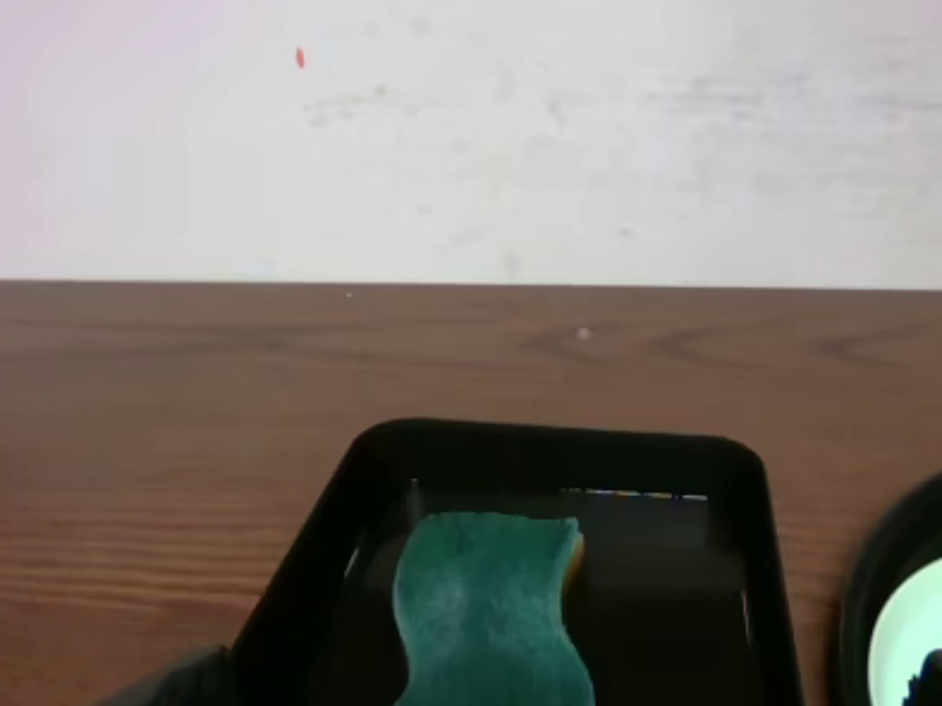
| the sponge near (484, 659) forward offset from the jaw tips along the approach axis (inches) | 5 |
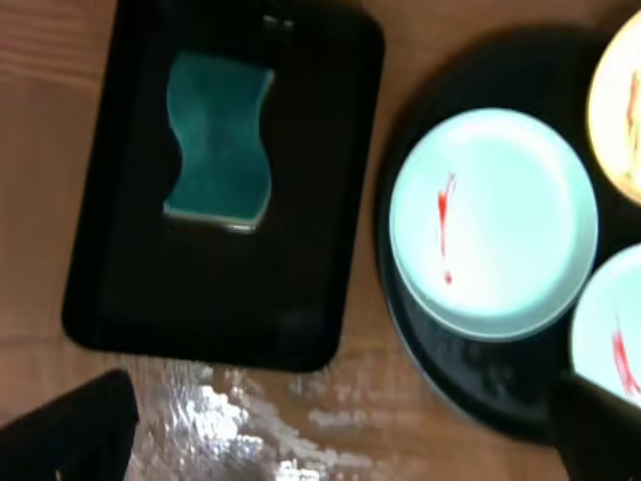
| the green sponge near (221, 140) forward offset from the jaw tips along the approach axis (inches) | 9 |
